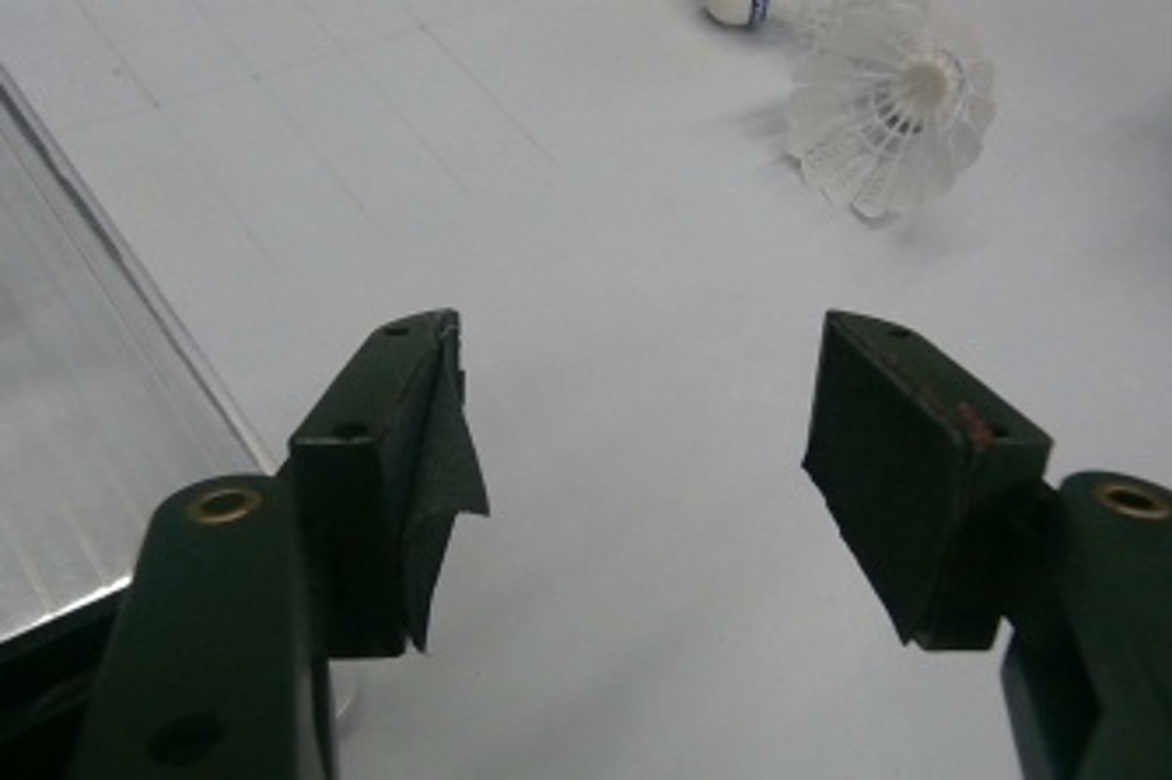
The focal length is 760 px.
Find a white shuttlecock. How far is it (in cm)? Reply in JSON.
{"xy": [851, 117], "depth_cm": 26.5}
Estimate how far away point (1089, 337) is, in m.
0.26
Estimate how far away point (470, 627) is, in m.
0.17
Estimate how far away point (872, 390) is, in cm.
9.6
